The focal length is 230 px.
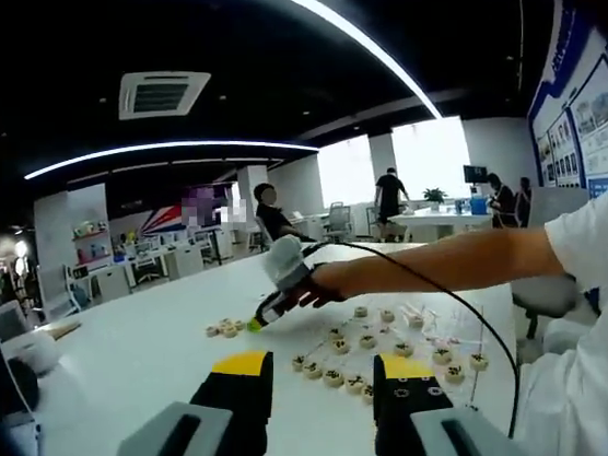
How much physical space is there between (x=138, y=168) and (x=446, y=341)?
6165mm

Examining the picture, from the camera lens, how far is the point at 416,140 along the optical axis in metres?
4.324

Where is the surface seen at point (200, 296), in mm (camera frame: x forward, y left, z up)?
(675, 339, -216)

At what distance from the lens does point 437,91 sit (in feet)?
9.746

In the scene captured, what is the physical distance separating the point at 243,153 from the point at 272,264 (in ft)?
19.332

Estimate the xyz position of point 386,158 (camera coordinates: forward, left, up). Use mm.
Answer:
(4858, -1843, 1621)

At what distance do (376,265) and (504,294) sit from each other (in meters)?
0.329

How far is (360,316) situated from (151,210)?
5785 millimetres

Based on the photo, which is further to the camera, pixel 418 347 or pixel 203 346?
pixel 203 346

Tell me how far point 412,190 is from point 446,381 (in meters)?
4.951

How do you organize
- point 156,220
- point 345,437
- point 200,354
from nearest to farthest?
point 345,437 < point 200,354 < point 156,220

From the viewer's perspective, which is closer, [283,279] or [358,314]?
[283,279]

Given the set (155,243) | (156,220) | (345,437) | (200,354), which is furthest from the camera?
(156,220)

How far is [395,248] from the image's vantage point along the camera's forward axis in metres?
0.931

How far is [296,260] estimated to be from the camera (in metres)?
0.369

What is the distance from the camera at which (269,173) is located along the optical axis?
7.006 metres

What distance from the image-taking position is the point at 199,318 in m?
0.507

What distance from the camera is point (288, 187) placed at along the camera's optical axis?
6931 mm

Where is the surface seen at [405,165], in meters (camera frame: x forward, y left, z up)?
(4.579, -2.171, 1.399)

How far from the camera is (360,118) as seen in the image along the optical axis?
4.293 meters

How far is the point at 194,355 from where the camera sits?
340 mm

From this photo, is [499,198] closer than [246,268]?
No

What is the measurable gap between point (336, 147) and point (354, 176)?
981 mm
